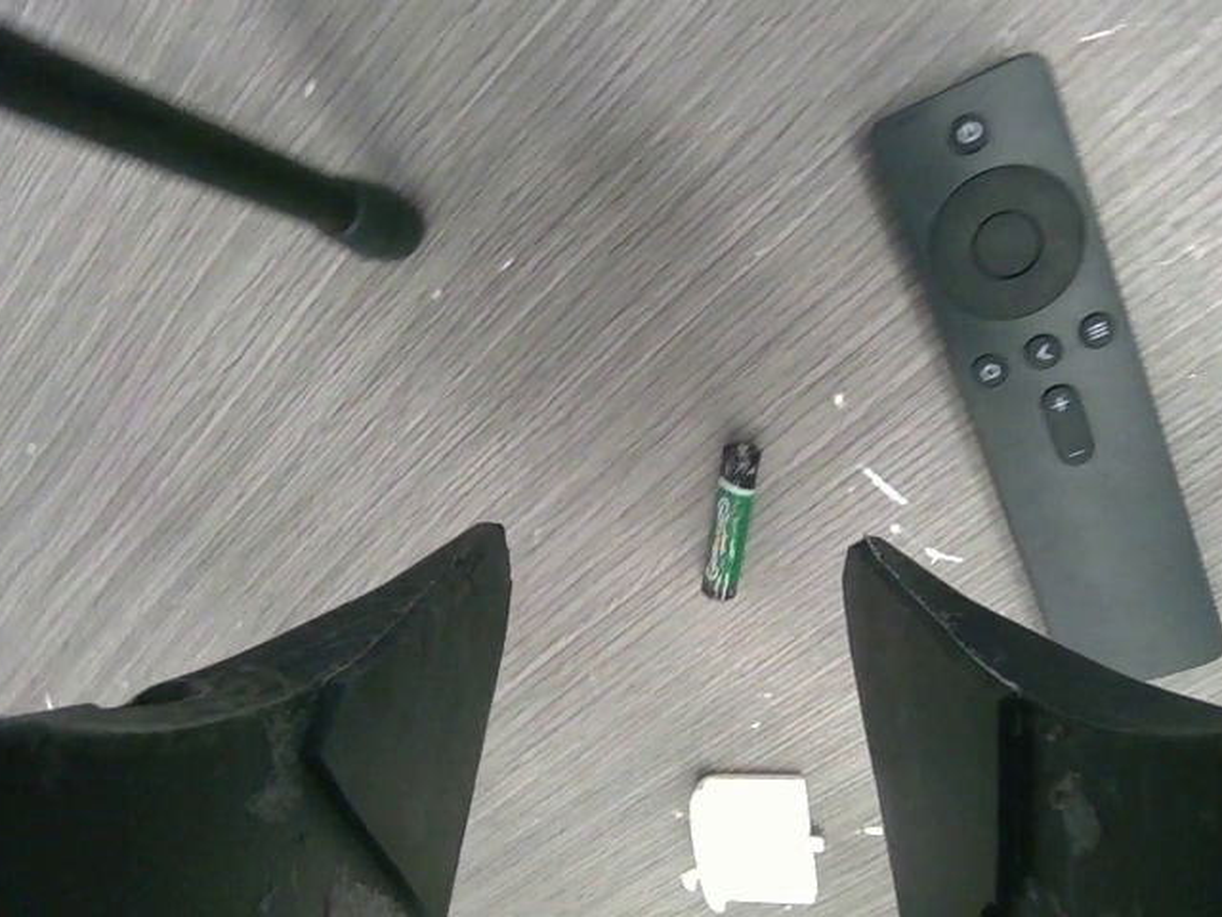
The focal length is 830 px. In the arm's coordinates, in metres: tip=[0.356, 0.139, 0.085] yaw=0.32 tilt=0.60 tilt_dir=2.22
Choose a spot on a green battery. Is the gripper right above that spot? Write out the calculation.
Green battery: at (739, 457)
Going straight down, the gripper lands at: (739, 442)
Error right in the image ≈ 0.000 m
Error up in the image ≈ -0.003 m
Image right, in the arm's axes = (cos(yaw), sin(yaw)) = (cos(0.32), sin(0.32)) = (0.949, 0.315)
Image up, in the arm's axes = (-sin(yaw), cos(yaw)) = (-0.315, 0.949)
Move = error right × image right + error up × image up = 0.000 × (0.949, 0.315) + (-0.003) × (-0.315, 0.949) = (0.001, -0.003) m
Goal = tip + move = (0.356, 0.139) + (0.001, -0.003) = (0.357, 0.136) m
Length of the move = √(0.001² + (-0.003)²) = 0.003 m
Lined up (within 0.02 m)? 0.003 < 0.02, so yes
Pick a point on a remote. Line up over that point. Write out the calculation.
Remote: at (976, 163)
Going straight down, the gripper lands at: (739, 442)
Error right in the image ≈ 0.050 m
Error up in the image ≈ 0.069 m
Image right, in the arm's axes = (cos(yaw), sin(yaw)) = (cos(0.32), sin(0.32)) = (0.949, 0.315)
Image up, in the arm's axes = (-sin(yaw), cos(yaw)) = (-0.315, 0.949)
Move = error right × image right + error up × image up = 0.050 × (0.949, 0.315) + 0.069 × (-0.315, 0.949) = (0.026, 0.081) m
Goal = tip + move = (0.356, 0.139) + (0.026, 0.081) = (0.382, 0.220) m
Length of the move = √(0.026² + 0.081²) = 0.085 m
Lined up to begin with (within 0.02 m)? 0.085 ≥ 0.02, so no
